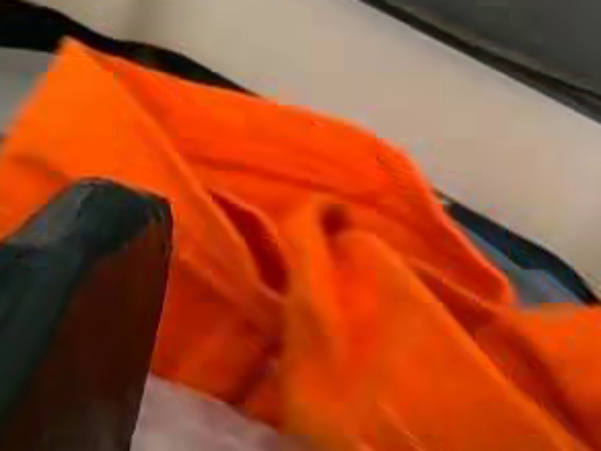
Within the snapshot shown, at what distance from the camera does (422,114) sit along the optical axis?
40.3 centimetres

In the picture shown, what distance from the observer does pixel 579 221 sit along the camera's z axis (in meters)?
0.395

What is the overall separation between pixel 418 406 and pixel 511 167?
1.006 ft

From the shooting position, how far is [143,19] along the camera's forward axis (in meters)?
0.416

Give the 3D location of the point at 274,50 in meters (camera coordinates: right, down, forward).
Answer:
(-0.012, -0.087, 0.413)

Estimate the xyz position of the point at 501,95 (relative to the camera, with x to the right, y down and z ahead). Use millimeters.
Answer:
(95, -62, 386)

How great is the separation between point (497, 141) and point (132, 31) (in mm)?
189

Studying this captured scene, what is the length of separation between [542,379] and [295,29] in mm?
319

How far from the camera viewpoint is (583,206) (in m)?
0.392

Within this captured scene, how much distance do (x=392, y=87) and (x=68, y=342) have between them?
34.8 centimetres

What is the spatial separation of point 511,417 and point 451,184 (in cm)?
31.8

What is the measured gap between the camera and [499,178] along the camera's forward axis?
1.319ft

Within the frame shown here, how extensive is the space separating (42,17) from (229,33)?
3.43 inches

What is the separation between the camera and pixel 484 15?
0.369 m

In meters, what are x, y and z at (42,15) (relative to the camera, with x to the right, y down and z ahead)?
(-0.120, -0.098, 0.393)

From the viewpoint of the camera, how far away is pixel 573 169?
387 mm

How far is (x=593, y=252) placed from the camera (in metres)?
0.399

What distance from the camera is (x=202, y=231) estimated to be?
0.443 feet
